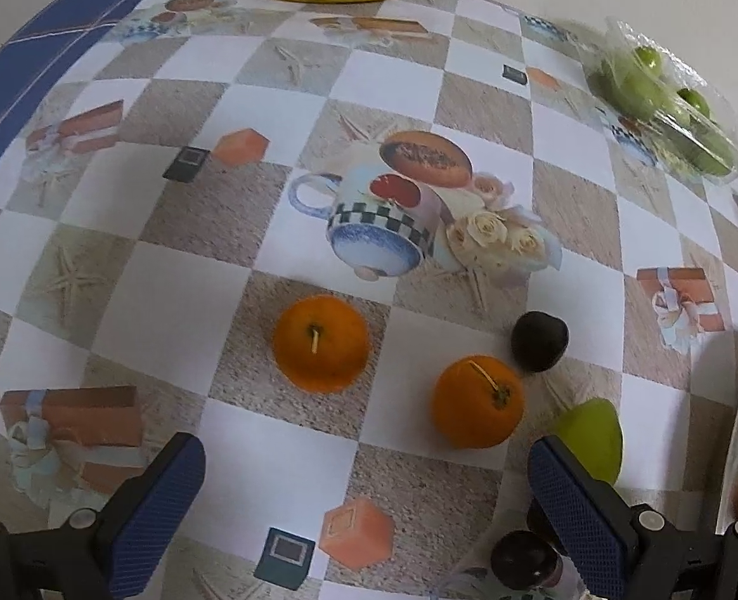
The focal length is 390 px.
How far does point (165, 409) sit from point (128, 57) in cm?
27.8

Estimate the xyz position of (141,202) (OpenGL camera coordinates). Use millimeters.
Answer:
(-121, 54, -179)

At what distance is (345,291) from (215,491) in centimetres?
10.3

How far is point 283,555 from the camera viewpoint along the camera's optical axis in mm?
128

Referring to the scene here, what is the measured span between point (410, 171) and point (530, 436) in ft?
0.48

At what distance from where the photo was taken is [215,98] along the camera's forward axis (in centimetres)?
20.9

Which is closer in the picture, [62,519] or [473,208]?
[62,519]

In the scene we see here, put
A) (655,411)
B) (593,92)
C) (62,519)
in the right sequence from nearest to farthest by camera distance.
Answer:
(62,519)
(655,411)
(593,92)

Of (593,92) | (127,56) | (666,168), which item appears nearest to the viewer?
(127,56)

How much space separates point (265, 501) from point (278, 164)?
0.16 metres

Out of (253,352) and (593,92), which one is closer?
(253,352)

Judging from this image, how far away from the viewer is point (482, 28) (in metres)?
0.28

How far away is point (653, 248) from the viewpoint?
0.684 ft

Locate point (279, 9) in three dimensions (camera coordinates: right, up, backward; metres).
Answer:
(-0.075, 0.251, -0.260)

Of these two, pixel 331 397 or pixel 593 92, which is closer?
pixel 331 397

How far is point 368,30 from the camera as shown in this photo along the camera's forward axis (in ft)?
0.83

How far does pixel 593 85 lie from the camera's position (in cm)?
27.3

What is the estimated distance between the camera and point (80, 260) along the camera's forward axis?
0.536 feet

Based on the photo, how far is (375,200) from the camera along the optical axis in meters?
0.19

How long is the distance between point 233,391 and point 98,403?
6.7cm

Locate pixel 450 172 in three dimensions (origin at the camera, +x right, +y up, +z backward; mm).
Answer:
(45, 71, -205)

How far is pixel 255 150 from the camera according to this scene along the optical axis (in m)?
0.20

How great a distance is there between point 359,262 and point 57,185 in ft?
0.65
